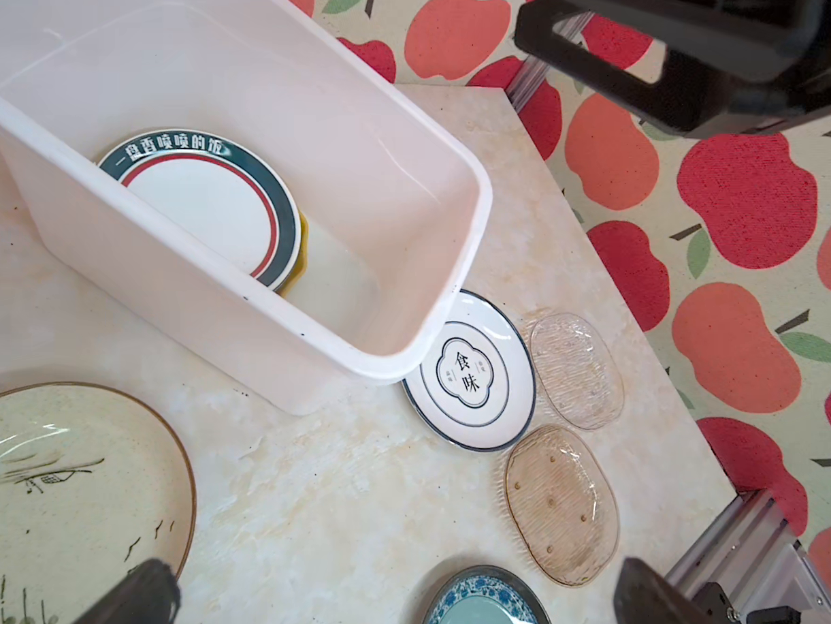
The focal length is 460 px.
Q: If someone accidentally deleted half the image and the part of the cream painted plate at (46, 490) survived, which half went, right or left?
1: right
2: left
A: 1
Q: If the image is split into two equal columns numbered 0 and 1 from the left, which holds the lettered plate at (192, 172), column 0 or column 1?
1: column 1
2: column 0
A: 2
